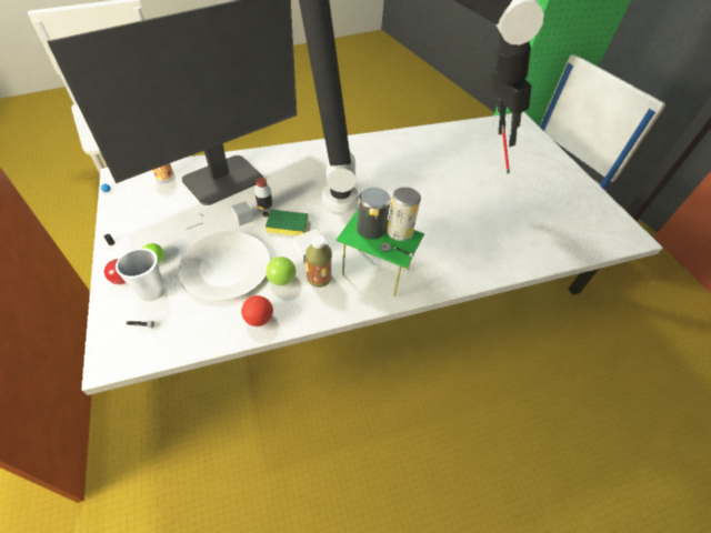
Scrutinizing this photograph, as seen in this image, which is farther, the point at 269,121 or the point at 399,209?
the point at 269,121

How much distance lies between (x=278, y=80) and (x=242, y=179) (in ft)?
1.05

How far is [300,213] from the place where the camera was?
124.9cm

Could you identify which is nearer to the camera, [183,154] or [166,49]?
[166,49]

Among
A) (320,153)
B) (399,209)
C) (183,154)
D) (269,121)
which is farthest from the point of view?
(320,153)

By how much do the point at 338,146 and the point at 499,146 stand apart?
738 millimetres

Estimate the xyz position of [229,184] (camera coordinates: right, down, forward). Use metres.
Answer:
(-0.399, -0.258, 1.338)

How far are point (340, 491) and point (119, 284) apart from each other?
957 millimetres

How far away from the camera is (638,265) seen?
7.033 ft

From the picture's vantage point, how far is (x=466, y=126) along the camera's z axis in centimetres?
165.0

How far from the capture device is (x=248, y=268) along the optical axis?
113.7 centimetres

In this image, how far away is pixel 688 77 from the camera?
6.348ft

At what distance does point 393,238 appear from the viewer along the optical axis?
3.401 ft

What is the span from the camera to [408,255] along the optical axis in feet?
3.32

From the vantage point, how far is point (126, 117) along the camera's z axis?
3.422ft

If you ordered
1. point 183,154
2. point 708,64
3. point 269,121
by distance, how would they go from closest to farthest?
1. point 183,154
2. point 269,121
3. point 708,64

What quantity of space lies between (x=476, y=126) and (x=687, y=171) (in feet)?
4.04

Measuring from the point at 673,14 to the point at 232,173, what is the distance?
2075mm

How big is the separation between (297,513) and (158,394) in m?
0.67

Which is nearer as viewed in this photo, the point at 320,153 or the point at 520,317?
the point at 320,153

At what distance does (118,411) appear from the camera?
153.9 centimetres

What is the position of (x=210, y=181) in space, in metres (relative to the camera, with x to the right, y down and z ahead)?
(-0.460, -0.270, 1.343)

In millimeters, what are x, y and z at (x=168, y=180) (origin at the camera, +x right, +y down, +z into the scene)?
(-591, -272, 1336)
